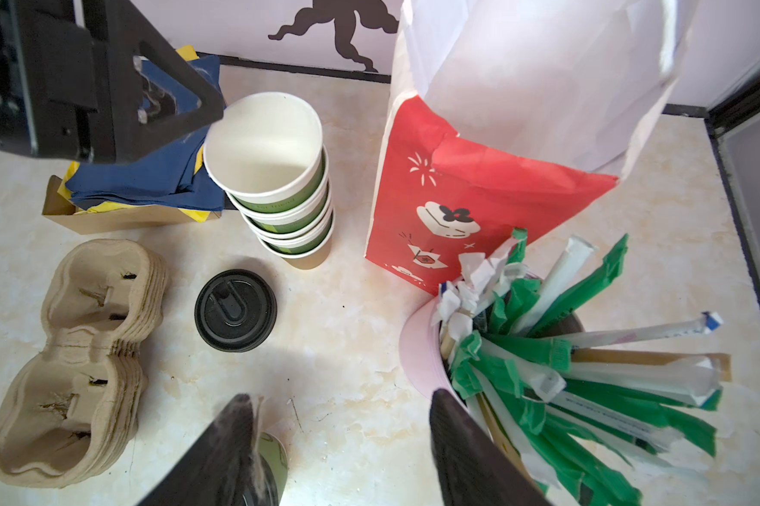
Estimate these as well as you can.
**Which way should the end effector shift to line up with the black lid at [235, 312], left or right?**
left

**Give me the depth of the tan pulp cup carrier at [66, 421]. Answer in millimetres. Leave out the unit.**
298

**How far must the arm move sideways so the gripper is aligned with the tan pulp cup carrier (millimetres)?**
left: 280

**In the gripper's frame of reference, is the tan pulp cup carrier up or down from the jaws' axis, and how much (millimetres)?**
down: 204

**remaining end effector advance to the black lid at [235, 312] (millimetres)? Leave out the unit.**
195

